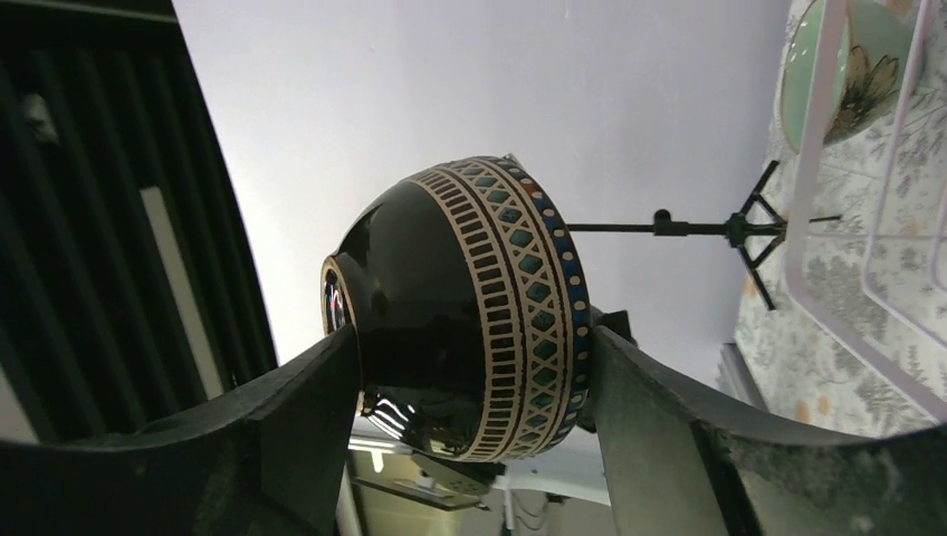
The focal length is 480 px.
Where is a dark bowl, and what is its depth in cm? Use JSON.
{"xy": [455, 279], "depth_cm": 12.9}
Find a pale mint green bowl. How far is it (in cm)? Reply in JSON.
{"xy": [876, 34], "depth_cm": 32.4}
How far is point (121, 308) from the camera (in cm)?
130.2
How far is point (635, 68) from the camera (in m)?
0.697
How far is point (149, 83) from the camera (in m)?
1.280
